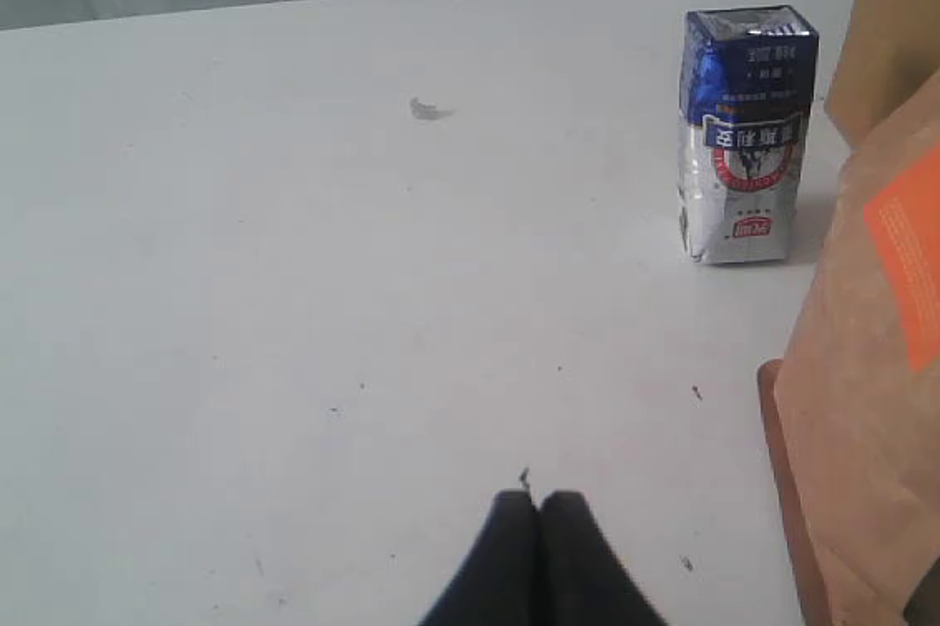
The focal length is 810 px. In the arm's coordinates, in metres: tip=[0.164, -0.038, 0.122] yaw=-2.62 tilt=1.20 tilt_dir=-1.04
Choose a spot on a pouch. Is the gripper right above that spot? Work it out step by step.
Pouch: pixel (930, 387)
Spot straight below the gripper: below the picture
Error right in the picture ≈ 0.085 m
Error up in the picture ≈ 0.057 m
Picture right, in the arm's axes = (cos(yaw), sin(yaw)) = (cos(-2.62), sin(-2.62)) = (-0.867, -0.498)
Picture up, in the arm's axes = (-sin(yaw), cos(yaw)) = (0.498, -0.867)
Move = error right * picture right + error up * picture up = 0.085 * (-0.867, -0.498) + 0.057 * (0.498, -0.867) = (-0.045, -0.092) m
Goal = tip + move = (0.164, -0.038) + (-0.045, -0.092) = (0.119, -0.130) m
Length of the move = sqrt((-0.045)^2 + (-0.092)^2) = 0.102 m
Lined up (within 0.02 m)? 0.102 >= 0.02, so no
